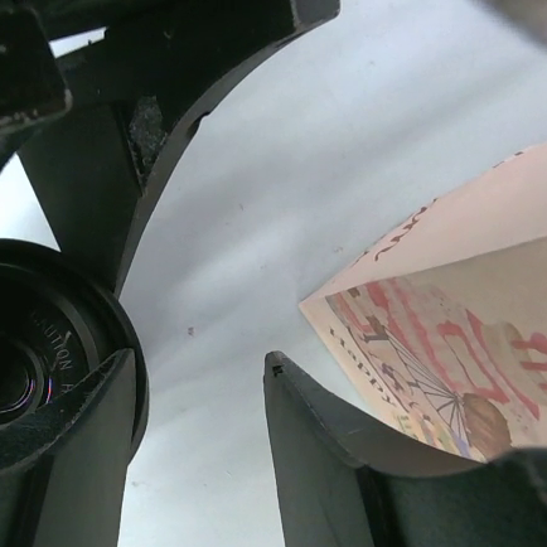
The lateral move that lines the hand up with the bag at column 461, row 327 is 6.6 cm to the right.
